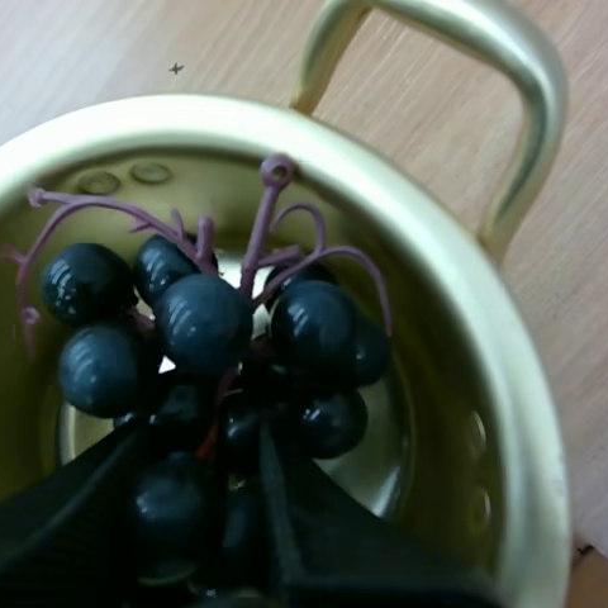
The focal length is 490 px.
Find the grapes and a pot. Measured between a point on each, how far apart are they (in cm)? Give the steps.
Grapes: pixel (208, 369), depth ≈ 10.0 cm
Pot: pixel (488, 418), depth ≈ 8.7 cm
Difference in the image plane ≈ 5.2 cm
Depth difference = 10.0 - 8.7 = 1.3 cm
Distance = sqrt(difference in the image plane^2 + depth difference^2) = sqrt(5.2^2 + 1.3^2) = 5.4 cm
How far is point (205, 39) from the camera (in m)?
0.181
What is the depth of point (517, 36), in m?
0.154
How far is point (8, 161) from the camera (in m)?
0.110
